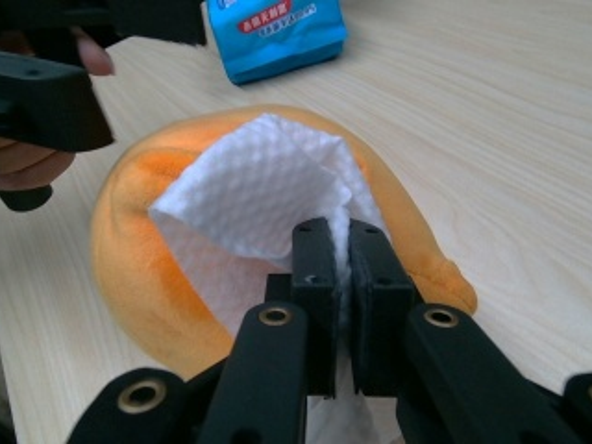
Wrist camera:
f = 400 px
(1) Which of these two is further from the camera: the wipe @ (261, 206), the spot at (535, 243)?
Solution: The spot at (535, 243)
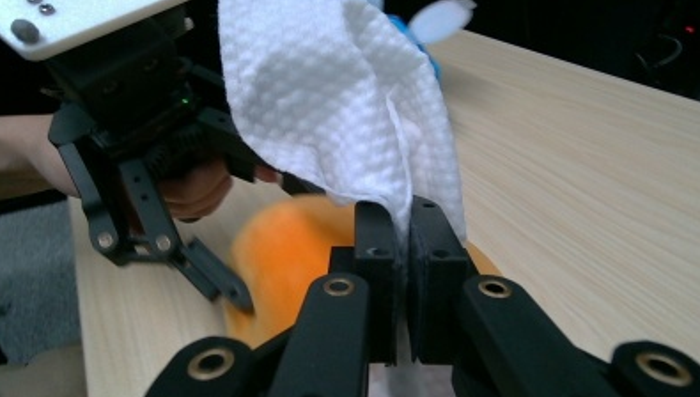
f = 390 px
(2) Which of these two is further from the camera: the white wipe @ (335, 98), the spot at (654, 186)?
Solution: The spot at (654, 186)
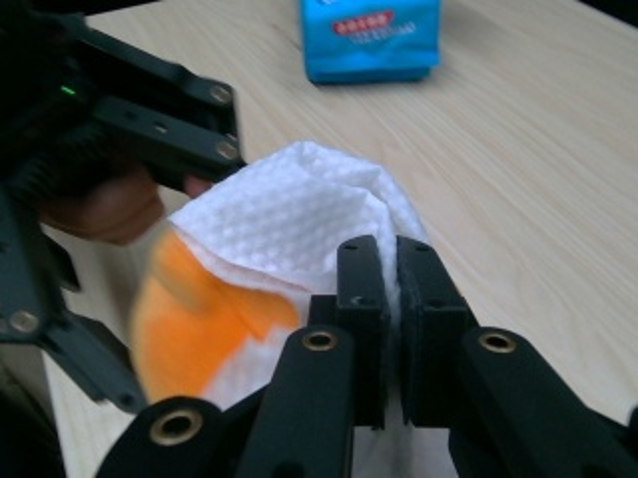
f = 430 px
(3) Which of these two is further from the camera: the spot at (359, 305), the spot at (545, 277)?
Solution: The spot at (545, 277)
